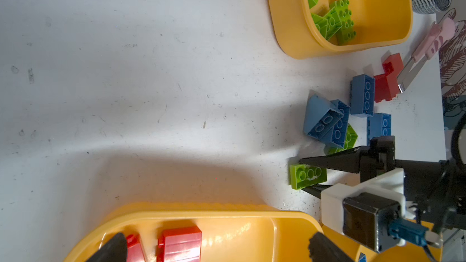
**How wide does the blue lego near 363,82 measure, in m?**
0.043 m

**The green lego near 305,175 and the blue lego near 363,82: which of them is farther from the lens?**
The blue lego

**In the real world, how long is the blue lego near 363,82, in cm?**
6.7 cm

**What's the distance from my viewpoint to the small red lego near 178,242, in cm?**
18.7 cm

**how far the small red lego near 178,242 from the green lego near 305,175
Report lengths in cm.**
18.7 cm

